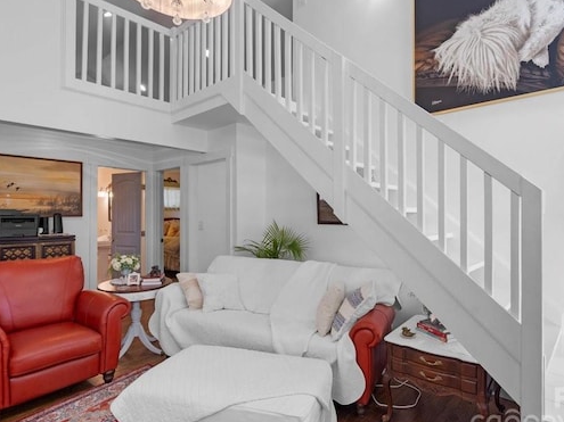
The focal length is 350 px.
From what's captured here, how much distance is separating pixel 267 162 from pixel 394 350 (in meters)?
2.93

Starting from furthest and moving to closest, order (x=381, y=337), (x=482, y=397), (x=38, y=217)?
1. (x=38, y=217)
2. (x=381, y=337)
3. (x=482, y=397)

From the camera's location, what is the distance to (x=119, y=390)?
267cm

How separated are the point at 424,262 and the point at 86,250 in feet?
15.7

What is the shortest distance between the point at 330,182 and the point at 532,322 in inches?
52.8

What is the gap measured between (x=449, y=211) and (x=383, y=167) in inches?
40.9

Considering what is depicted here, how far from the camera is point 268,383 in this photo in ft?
6.16

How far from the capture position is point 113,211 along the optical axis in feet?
20.3

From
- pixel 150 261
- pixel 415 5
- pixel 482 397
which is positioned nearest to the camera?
pixel 482 397

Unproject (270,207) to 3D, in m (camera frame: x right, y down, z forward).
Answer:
(-0.13, -0.04, 4.41)

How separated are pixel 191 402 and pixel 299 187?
2.68 meters

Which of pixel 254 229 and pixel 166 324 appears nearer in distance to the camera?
pixel 166 324

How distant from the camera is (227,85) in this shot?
131 inches

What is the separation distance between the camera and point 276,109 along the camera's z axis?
2.81 m

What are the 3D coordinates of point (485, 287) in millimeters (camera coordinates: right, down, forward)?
(940, 351, 1539)

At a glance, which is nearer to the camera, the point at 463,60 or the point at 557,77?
the point at 557,77

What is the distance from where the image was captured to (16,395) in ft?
7.70

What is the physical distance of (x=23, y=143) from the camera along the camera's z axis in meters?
4.58

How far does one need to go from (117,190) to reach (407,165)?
194 inches

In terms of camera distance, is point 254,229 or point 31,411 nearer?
point 31,411

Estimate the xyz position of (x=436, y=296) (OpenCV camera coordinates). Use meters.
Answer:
(0.79, 0.43, 1.71)

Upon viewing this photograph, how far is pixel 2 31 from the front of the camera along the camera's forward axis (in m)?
2.98

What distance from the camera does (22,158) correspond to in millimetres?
4563
